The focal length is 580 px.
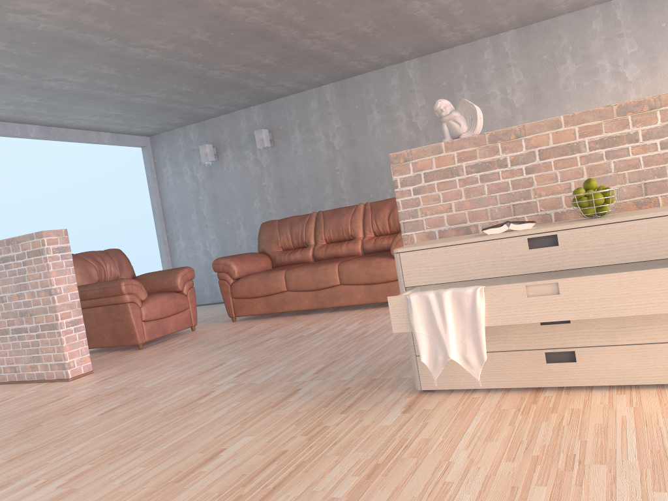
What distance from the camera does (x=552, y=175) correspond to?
8.26ft

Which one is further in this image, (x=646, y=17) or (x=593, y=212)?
(x=646, y=17)

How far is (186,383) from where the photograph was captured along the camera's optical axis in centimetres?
333

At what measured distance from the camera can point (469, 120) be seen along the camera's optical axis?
8.87 feet

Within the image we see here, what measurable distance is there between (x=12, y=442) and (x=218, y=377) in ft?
3.53

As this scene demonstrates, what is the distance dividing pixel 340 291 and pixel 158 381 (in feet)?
6.72

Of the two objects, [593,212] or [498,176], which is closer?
[593,212]

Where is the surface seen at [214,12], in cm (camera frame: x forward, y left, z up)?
(429, 89, 176)

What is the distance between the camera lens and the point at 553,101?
5852mm

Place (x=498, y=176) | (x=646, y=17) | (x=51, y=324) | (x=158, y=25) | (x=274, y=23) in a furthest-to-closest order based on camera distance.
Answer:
(x=646, y=17), (x=274, y=23), (x=158, y=25), (x=51, y=324), (x=498, y=176)

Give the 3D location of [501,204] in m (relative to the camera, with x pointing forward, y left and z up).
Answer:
(2.62, -0.76, 0.21)

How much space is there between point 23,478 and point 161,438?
510 mm

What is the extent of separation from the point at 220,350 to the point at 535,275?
2.63 m

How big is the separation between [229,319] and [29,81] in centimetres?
287

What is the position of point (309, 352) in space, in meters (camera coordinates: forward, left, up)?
(3.64, 0.15, -0.64)

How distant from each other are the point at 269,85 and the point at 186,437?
4925 millimetres

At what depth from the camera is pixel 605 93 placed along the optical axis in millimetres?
5638

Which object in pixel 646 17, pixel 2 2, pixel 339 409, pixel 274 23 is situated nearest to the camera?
pixel 339 409

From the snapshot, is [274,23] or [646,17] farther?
[646,17]

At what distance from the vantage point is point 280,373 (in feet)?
10.5

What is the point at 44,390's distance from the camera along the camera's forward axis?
383cm

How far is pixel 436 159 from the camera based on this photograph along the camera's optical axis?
273 cm

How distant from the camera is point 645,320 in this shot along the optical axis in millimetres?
2009
